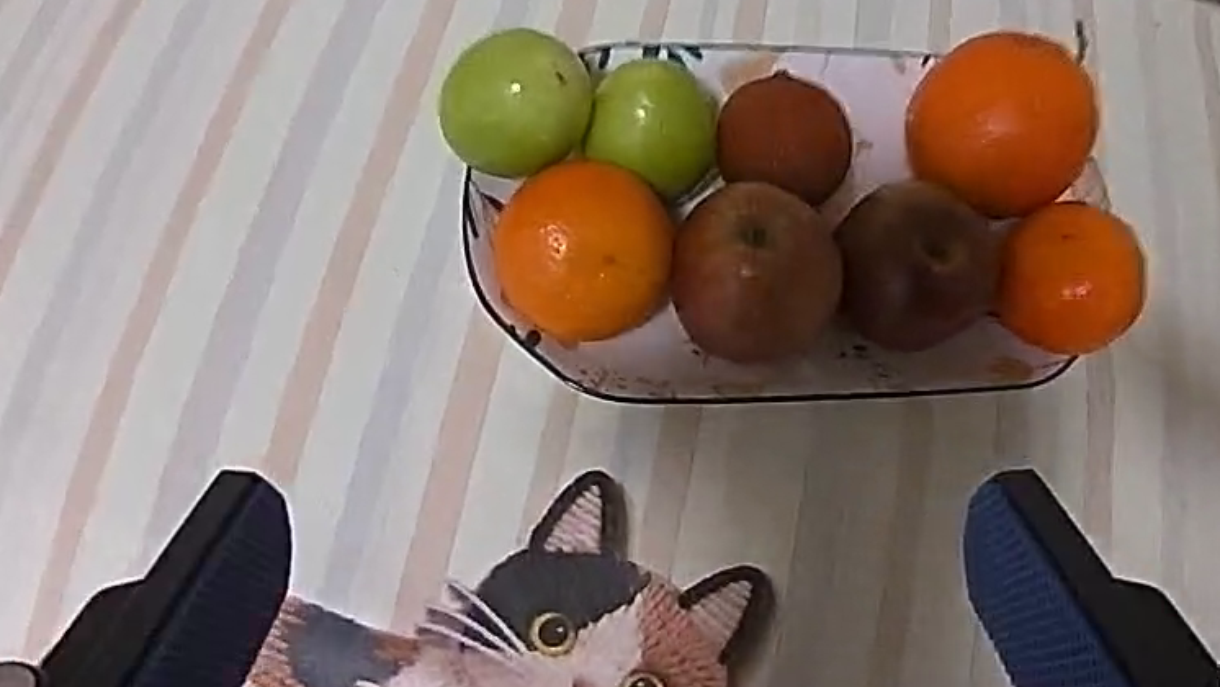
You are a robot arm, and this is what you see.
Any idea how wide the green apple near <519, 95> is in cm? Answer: Maybe 5.6cm.
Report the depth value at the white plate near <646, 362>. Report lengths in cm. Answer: That's 37.3cm.
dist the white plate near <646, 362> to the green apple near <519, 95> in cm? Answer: My estimate is 11.0cm.
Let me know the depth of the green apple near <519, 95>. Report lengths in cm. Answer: 35.2cm.
